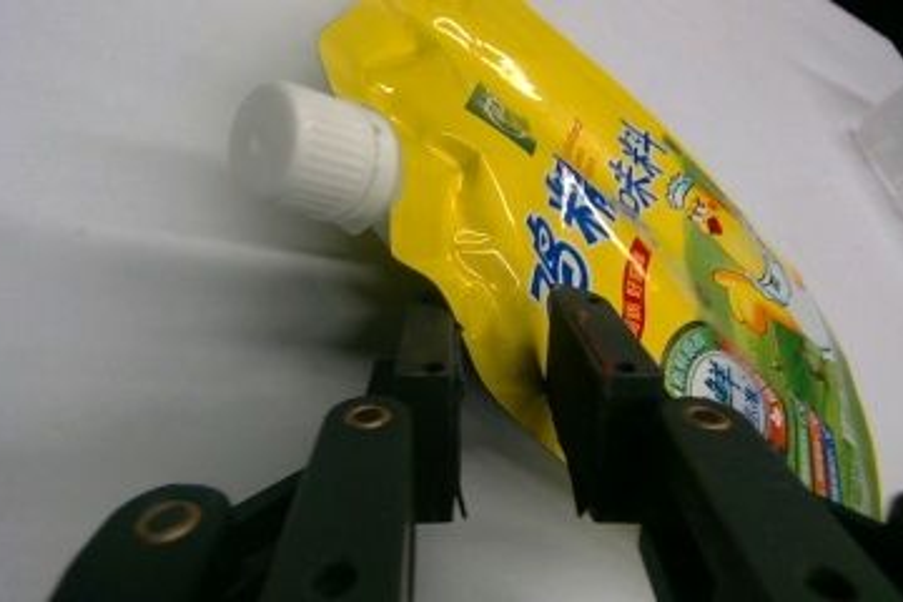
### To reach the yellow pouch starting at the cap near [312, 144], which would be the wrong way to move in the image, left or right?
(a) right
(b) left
(b) left

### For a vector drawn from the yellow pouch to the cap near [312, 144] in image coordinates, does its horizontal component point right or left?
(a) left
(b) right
(a) left

